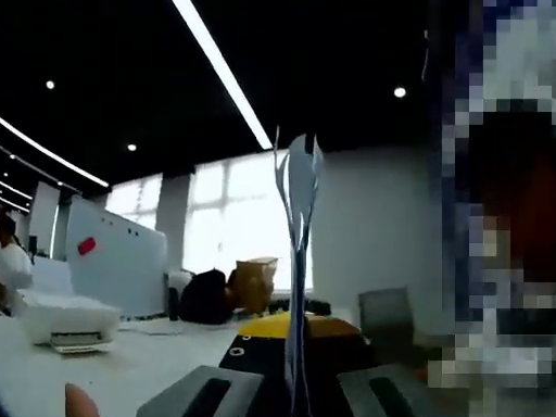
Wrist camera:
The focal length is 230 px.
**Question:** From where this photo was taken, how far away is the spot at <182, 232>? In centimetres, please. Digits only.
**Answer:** 306.8

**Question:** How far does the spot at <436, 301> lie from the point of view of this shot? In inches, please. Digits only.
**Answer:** 71.5

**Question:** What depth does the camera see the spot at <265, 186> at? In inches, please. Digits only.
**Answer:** 114.3

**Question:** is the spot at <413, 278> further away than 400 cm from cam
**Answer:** No.

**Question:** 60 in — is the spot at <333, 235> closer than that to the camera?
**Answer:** No.

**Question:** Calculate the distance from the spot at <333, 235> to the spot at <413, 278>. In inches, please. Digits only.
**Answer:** 39.2

